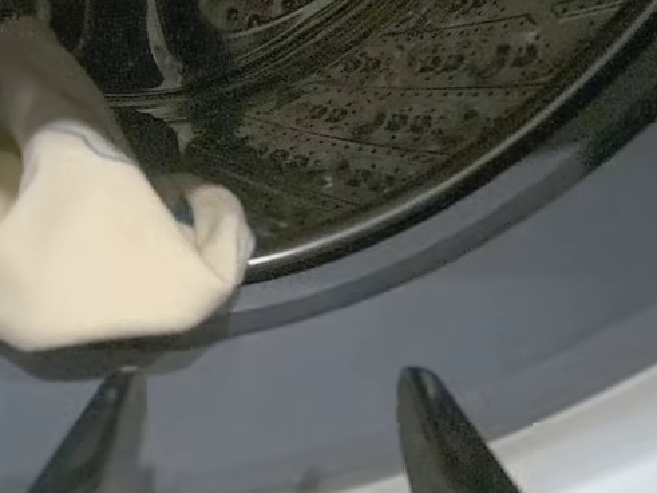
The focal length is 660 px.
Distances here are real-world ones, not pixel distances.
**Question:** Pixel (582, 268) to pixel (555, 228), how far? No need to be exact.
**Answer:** roughly 15 millimeters

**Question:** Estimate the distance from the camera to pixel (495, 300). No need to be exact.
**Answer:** roughly 191 millimeters

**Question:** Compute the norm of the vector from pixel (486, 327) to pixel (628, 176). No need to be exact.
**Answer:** roughly 54 millimeters

